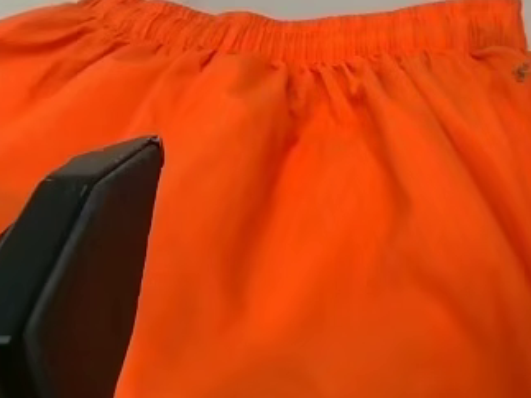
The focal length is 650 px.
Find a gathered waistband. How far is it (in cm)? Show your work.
Position in the image: (484, 22)
Opposite edges: (105, 21), (522, 33)
Span in the image = sqrt((522 - 105)**2 + (33 - 21)**2) = 417 px
True span ~ 19.8 cm
Distance from the camera = focal length * true span / span in the image = 650 * 19.8 / 417 = 30.9 cm
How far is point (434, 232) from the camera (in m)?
0.212
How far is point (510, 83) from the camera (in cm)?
25.8
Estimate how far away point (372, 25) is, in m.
0.300
